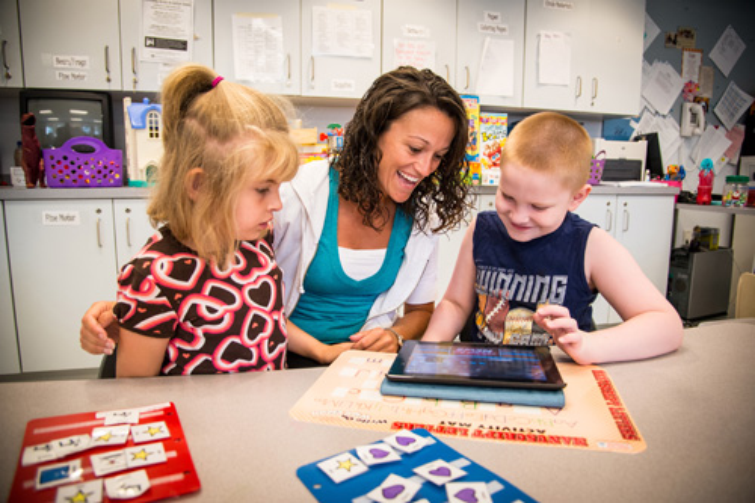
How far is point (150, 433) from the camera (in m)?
0.538
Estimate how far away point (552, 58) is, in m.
2.996
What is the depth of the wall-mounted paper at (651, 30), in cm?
343.0
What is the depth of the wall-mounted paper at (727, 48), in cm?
363.7
